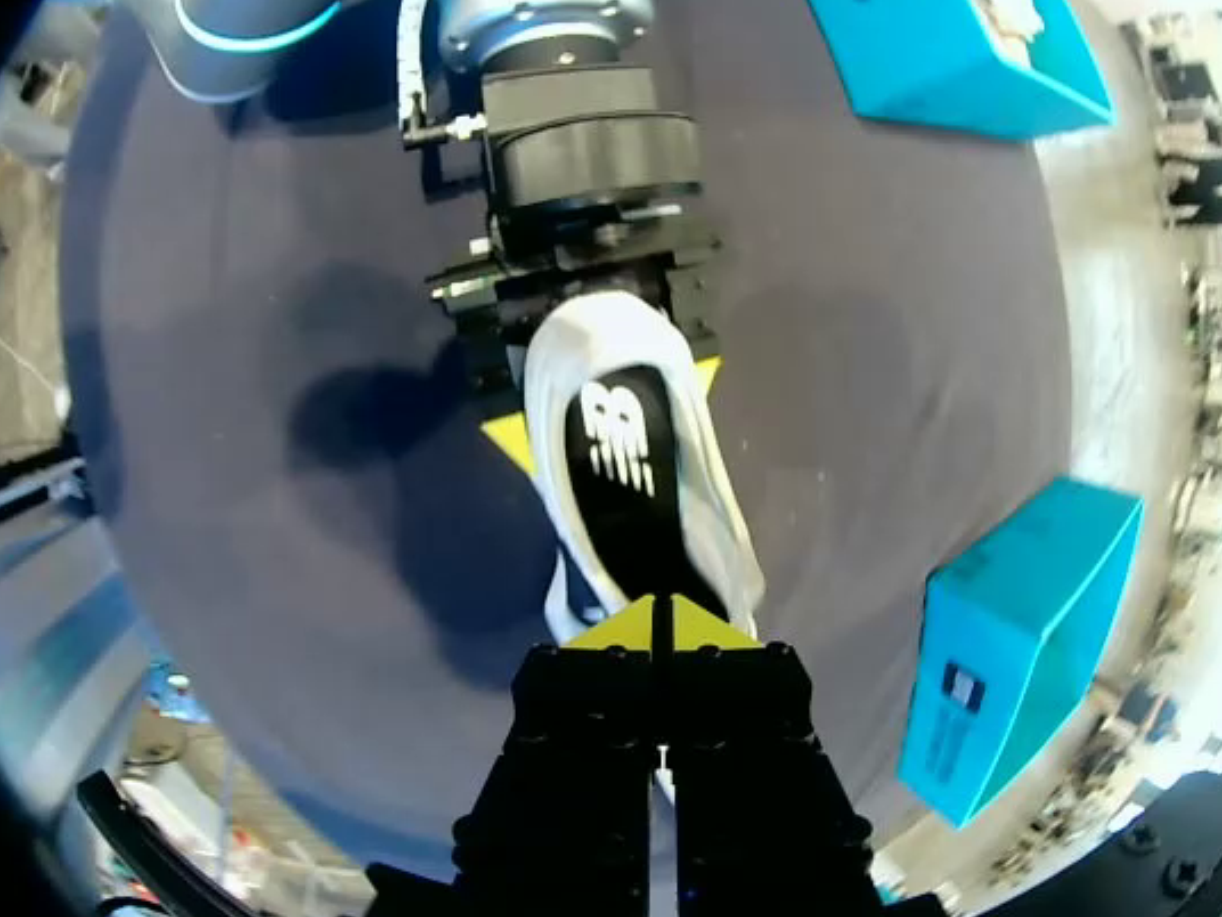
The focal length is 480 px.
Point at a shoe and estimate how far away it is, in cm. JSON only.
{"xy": [630, 477], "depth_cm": 24.0}
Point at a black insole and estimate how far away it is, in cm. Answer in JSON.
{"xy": [621, 425], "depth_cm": 23.4}
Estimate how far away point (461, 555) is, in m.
0.25
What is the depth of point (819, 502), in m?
0.33
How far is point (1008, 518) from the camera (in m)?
0.43
